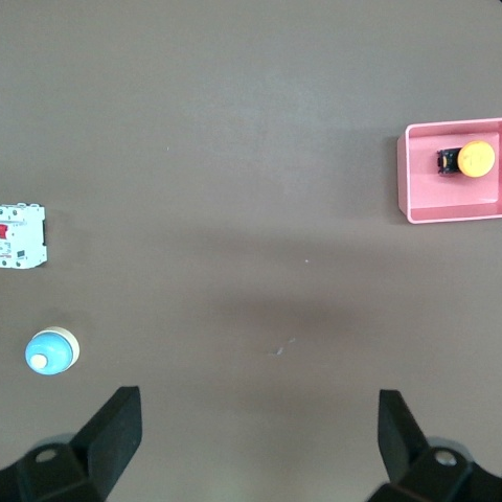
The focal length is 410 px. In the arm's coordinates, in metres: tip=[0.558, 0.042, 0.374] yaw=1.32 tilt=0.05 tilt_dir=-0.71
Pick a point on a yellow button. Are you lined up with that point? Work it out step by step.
Yellow button: pixel (477, 154)
Where the gripper would land: (285, 251)
Offset right in the picture ≈ 0.209 m
Offset up in the picture ≈ 0.118 m
Picture right, in the arm's axes = (cos(yaw), sin(yaw)) = (cos(1.32), sin(1.32)) = (0.248, 0.969)
Picture up, in the arm's axes = (-sin(yaw), cos(yaw)) = (-0.969, 0.248)
Move = offset right × picture right + offset up × picture up = 0.209 × (0.248, 0.969) + 0.118 × (-0.969, 0.248) = (-0.063, 0.232) m
Target = tip + move = (0.558, 0.042) + (-0.063, 0.232) = (0.495, 0.274) m
Length of the move = √((-0.063)² + 0.232²) = 0.240 m
Lined up (within 0.02 m)? 0.240 ≥ 0.02, so no
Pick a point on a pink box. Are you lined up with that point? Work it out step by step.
Pink box: pixel (432, 198)
Where the gripper would land: (285, 251)
Offset right in the picture ≈ 0.190 m
Offset up in the picture ≈ 0.068 m
Picture right, in the arm's axes = (cos(yaw), sin(yaw)) = (cos(1.32), sin(1.32)) = (0.248, 0.969)
Picture up, in the arm's axes = (-sin(yaw), cos(yaw)) = (-0.969, 0.248)
Move = offset right × picture right + offset up × picture up = 0.190 × (0.248, 0.969) + 0.068 × (-0.969, 0.248) = (-0.019, 0.201) m
Target = tip + move = (0.558, 0.042) + (-0.019, 0.201) = (0.539, 0.243) m
Length of the move = √((-0.019)² + 0.201²) = 0.202 m
Lined up (within 0.02 m)? 0.202 ≥ 0.02, so no
